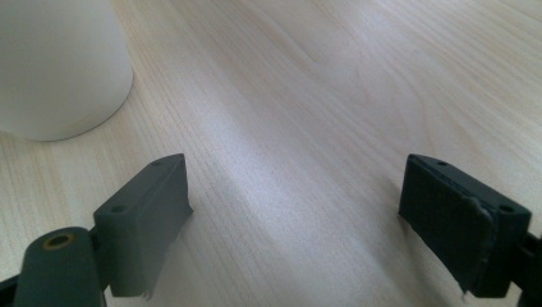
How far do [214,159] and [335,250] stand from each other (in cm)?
5.8

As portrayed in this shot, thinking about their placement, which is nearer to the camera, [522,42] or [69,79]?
[69,79]

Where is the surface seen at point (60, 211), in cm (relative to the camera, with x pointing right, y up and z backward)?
(-7.9, -2.2, -10.4)

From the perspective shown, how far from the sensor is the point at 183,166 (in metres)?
0.09

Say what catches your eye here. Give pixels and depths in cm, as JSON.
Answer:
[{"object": "single white cup", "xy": [60, 63], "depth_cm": 9.4}]

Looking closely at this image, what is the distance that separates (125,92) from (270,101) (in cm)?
6.7

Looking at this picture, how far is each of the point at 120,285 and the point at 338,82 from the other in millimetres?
116

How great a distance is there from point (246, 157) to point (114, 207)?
60 millimetres

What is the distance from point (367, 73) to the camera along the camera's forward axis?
13.6cm

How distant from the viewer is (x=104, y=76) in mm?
111

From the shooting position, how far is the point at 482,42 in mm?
146

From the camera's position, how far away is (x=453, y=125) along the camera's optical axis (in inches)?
4.75

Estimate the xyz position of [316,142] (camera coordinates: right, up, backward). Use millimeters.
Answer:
(19, 4, -117)

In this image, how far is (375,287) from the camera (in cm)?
9.1

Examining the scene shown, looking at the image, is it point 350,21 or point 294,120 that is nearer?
point 294,120

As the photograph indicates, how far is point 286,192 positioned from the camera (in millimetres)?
107

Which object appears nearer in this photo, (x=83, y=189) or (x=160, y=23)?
(x=83, y=189)

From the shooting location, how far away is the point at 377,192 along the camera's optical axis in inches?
4.20
